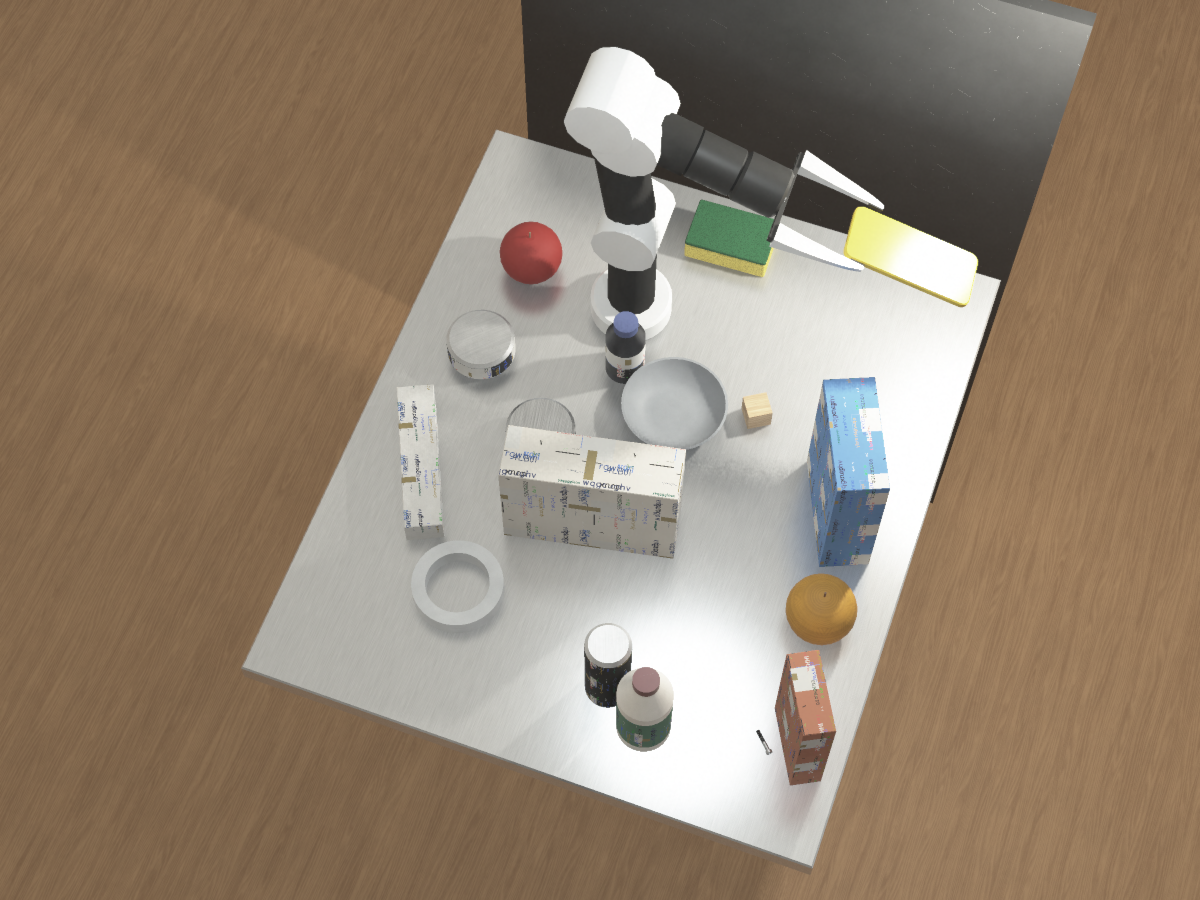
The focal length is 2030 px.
Q: Compute the depth of the can @ 606,662 in camera coordinates. Use a full sentence.
A: The camera sees the can @ 606,662 at a depth of 2.2 meters.
Q: Okay, how far behind the cube @ 757,410 does the point at 105,697 sit? Use a full sentence.
A: Along the optical axis, the point at 105,697 is offset behind the cube @ 757,410 by 0.8 meters.
Q: 1.8 meters — is the box @ 420,462 closer than that to the camera? True or false?
A: False
Q: Along the viewing direction, how far away is the point at 599,214? Use a full sentence.
A: Measured from the camera, the point at 599,214 is 2.6 meters away.
Q: Let me check the distance from the point at 105,697 to the cube @ 757,410. Use a full sentence.
A: The 3D distance between the point at 105,697 and the cube @ 757,410 comes to 1.4 meters.
Q: If I'm looking through this camera, how far away is the point at 742,387? Use a full sentence.
A: Seen from the camera, the point at 742,387 lies at a depth of 2.5 meters.
Q: What is the true 3D distance from the point at 742,387 to the can @ 606,662? Use a full sentence.
A: As the crow flies, the point at 742,387 to the can @ 606,662 is 0.5 meters.
Q: how far away is the point at 645,162 from the camera in this shot
Use a full sentence.
A: The depth of the point at 645,162 is 2.2 meters.
